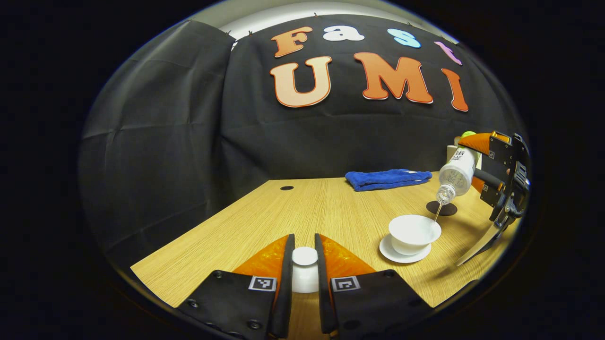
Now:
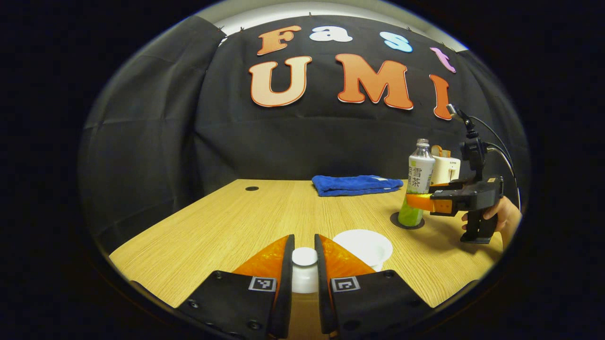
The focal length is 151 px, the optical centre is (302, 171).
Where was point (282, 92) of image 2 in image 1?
[308, 92]
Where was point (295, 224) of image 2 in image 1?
[340, 218]
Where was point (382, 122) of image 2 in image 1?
[407, 116]
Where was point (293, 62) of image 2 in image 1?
[314, 62]
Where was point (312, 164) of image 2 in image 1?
[345, 160]
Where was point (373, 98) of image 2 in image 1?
[396, 94]
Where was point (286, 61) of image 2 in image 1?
[307, 62]
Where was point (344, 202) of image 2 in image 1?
[381, 196]
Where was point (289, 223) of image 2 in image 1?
[335, 218]
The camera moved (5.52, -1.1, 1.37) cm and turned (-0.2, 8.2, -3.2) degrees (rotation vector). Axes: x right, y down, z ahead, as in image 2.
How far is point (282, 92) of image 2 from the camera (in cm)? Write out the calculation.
Same point in image 1: (308, 92)
Lens distortion: too large to triangulate
Depth ≈ 61.7 cm
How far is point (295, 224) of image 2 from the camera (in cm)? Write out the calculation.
Same point in image 1: (340, 218)
Lens distortion: too large to triangulate
Depth ≈ 34.6 cm
